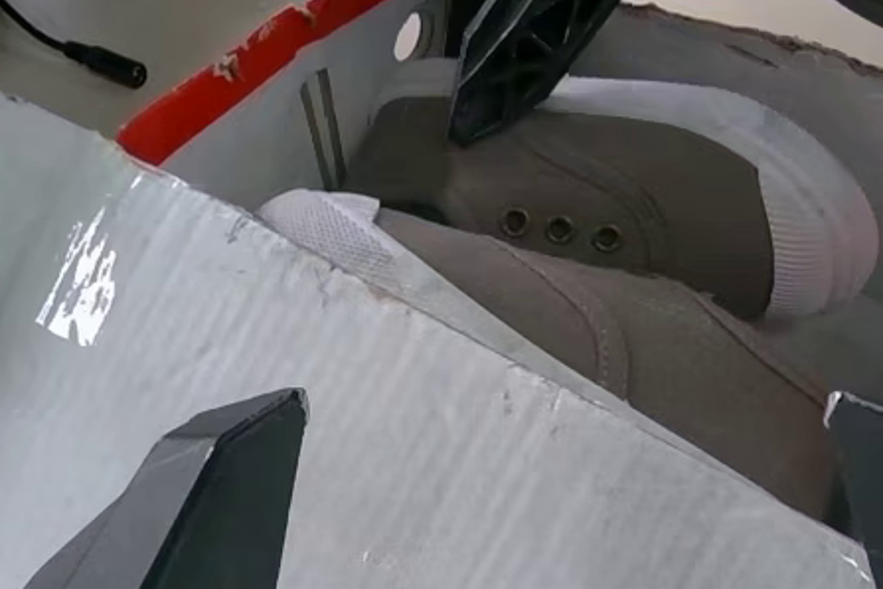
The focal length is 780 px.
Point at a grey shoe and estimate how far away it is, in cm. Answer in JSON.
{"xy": [688, 184], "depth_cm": 19.4}
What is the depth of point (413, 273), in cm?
16.6
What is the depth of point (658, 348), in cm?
17.2
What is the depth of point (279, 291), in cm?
15.3
